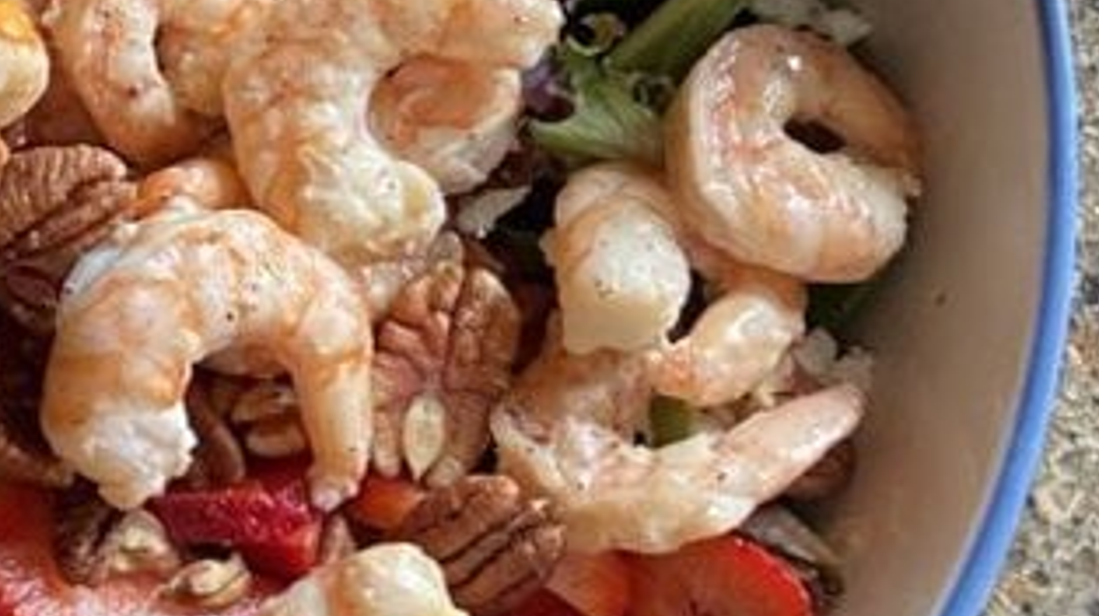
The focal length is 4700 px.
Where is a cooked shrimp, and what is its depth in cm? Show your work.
Position in the image: (642, 477)
Opposite edges: (498, 446), (841, 442)
Apparent size = √((841 - 498)² + (446 - 442)²) = 343 px
Physical size ≈ 4.7 cm
Distance = focal length · physical size / apparent size = 4700 · 4.7 / 343 = 64.4 cm
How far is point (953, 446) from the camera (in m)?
0.64
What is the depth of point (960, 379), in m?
0.64
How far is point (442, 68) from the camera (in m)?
0.65
